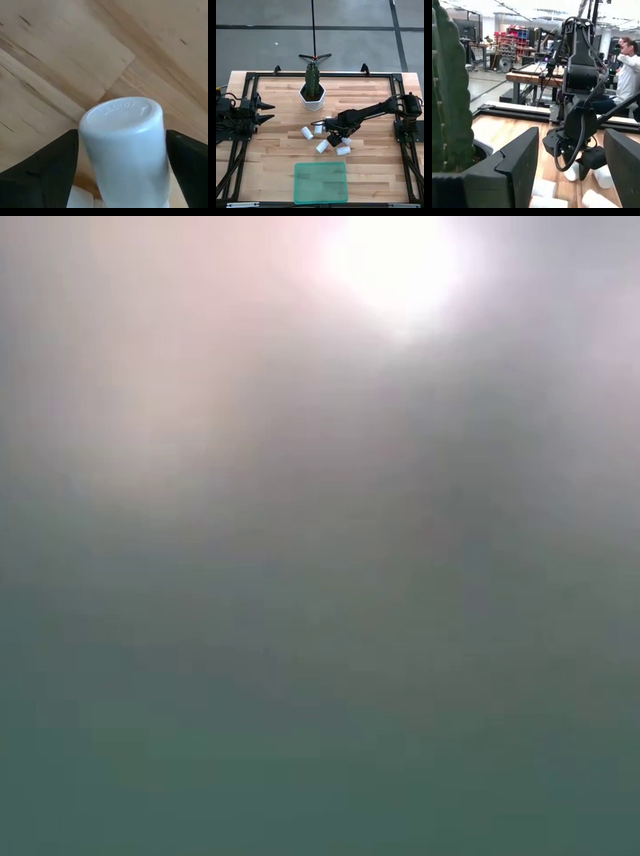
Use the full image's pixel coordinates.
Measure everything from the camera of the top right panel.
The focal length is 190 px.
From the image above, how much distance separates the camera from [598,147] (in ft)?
1.351

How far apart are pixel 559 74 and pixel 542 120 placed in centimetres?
119.4

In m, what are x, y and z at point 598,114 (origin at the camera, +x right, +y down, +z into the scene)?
(0.756, 0.124, 2.211)

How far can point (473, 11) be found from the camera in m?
5.717

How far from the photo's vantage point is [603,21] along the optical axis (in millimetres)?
4878

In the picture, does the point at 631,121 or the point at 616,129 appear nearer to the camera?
the point at 616,129

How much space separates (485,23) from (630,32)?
426.0 cm

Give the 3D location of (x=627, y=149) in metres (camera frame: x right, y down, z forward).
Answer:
(0.037, 0.019, 0.072)

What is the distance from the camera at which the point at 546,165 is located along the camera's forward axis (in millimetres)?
523

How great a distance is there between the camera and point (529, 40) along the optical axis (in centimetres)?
552.9

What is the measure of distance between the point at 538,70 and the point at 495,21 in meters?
4.514

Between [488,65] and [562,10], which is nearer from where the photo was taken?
[562,10]

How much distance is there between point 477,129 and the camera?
0.708 meters

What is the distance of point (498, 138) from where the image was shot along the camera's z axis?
0.657 m

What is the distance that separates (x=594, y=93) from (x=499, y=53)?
19.621 ft

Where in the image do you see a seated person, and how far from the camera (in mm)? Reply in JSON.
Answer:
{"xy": [628, 73], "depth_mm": 2162}

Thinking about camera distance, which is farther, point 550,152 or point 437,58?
point 550,152

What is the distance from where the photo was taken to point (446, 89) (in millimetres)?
268

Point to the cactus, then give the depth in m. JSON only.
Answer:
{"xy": [440, 86], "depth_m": 0.256}
